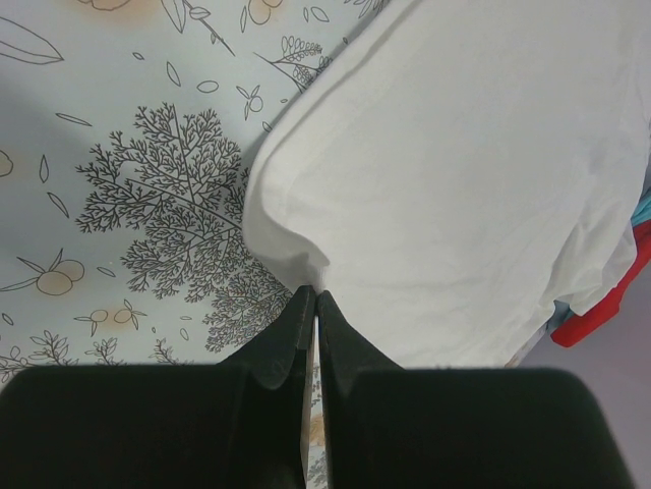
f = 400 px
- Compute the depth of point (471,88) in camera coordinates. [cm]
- Depth: 22.1 centimetres.
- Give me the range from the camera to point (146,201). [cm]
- 13.9 centimetres, roughly.
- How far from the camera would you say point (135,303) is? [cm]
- It's 15.8 centimetres away.
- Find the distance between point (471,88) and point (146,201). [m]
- ~0.182 metres
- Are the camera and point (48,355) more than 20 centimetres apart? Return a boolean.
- False
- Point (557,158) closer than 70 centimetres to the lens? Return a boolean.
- True
